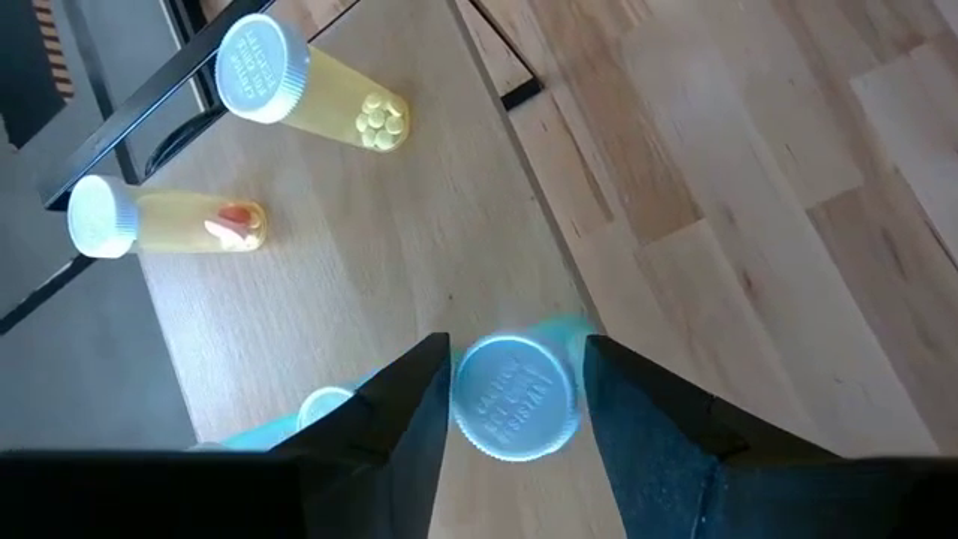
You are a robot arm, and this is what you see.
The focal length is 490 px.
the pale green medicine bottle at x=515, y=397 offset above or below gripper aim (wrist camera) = down by 0.4cm
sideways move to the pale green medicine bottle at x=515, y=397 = left by 0.3cm
